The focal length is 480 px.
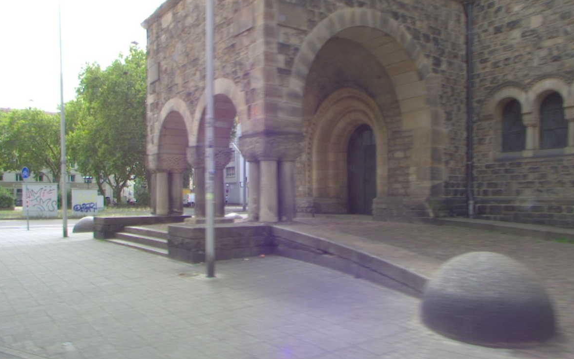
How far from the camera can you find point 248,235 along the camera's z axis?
9631 millimetres

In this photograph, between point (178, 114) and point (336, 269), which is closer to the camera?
point (336, 269)

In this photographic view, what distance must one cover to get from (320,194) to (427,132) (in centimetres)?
495

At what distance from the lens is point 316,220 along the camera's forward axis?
51.7 feet

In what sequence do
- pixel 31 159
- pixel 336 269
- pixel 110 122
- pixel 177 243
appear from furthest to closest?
pixel 31 159, pixel 110 122, pixel 177 243, pixel 336 269

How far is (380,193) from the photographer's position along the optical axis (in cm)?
1476

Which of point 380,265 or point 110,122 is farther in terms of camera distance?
point 110,122

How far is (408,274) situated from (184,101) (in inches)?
356

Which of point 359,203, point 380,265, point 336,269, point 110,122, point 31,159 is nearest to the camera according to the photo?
point 380,265

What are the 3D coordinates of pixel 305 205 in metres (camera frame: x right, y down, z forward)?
(0.64, 0.92, 17.47)

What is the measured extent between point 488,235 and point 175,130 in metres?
9.32

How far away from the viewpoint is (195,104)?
42.1 ft

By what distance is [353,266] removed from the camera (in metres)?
7.61

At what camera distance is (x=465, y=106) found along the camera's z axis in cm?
1417

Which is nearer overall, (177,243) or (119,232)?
(177,243)

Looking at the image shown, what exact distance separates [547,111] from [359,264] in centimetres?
840

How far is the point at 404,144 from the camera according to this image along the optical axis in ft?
46.1

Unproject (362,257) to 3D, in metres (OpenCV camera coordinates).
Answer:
(1.15, 1.15, 7.37)

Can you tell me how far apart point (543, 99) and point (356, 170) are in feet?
19.8

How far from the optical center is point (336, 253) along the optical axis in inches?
319

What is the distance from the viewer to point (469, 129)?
46.7 feet

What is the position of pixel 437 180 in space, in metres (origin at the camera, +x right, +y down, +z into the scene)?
(4.10, 0.05, 13.34)

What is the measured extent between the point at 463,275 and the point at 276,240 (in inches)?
212
